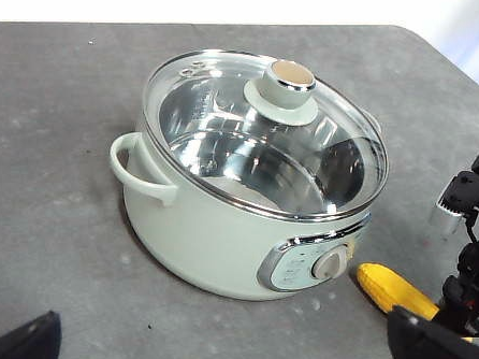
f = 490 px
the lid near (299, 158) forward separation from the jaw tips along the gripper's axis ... 0.438 metres
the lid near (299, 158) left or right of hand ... right
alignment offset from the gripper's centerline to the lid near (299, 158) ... right: 0.085 metres and down: 0.051 metres
